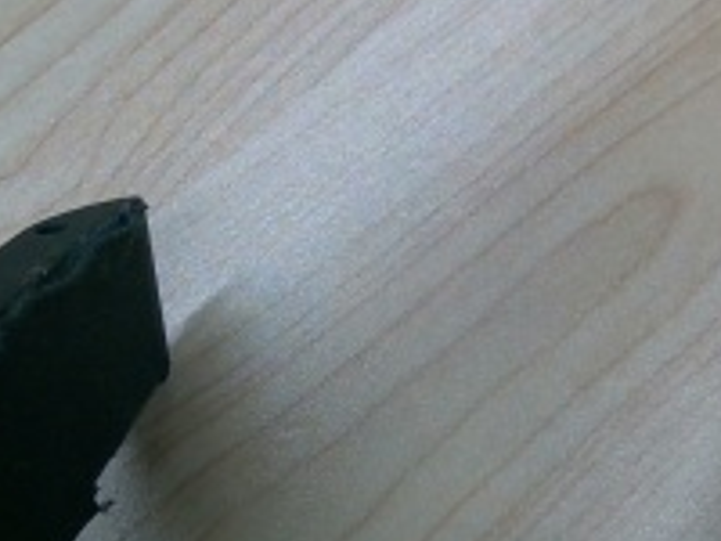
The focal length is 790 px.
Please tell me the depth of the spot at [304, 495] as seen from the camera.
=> Around 9.5 cm.
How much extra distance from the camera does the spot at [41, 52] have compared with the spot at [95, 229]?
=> Around 4.2 cm.
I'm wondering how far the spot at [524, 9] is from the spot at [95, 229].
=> Around 7.2 cm.
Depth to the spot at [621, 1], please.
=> Around 11.6 cm.
